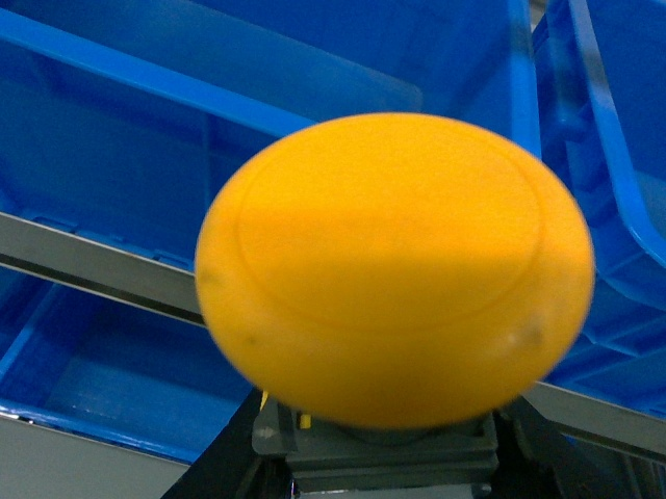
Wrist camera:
> The spot at <387, 280> — depth? In millimeters, please.
61
> Quick check: how far is the spot at <96, 255> from the spot at <386, 183>? In millimeters, please.
278
> What's the camera's distance to the spot at <235, 72>? In millimeters, please.
420
> In this picture, how far from the camera is the spot at <450, 469>? In millimeters, please.
69
> Can you tell if the spot at <269, 36> is more than 200 millimetres away from the camera? Write 1 for yes and 0 for no.
1
